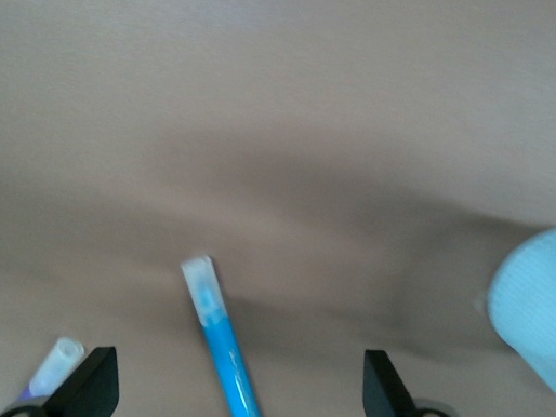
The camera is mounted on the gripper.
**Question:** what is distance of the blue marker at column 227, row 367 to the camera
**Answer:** 23.6 centimetres

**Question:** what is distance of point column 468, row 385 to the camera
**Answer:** 25.2 centimetres

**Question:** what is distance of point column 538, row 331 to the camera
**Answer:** 19.2 centimetres

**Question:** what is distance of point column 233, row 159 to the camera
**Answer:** 21.0 centimetres

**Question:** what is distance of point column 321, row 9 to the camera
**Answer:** 19.0 centimetres

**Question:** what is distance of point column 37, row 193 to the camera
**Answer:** 21.3 centimetres

